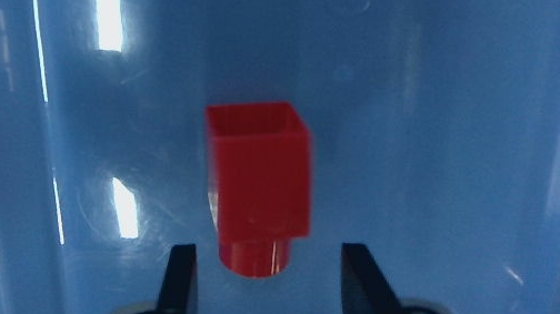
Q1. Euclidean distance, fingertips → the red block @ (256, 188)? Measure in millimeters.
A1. Roughly 27 millimeters.

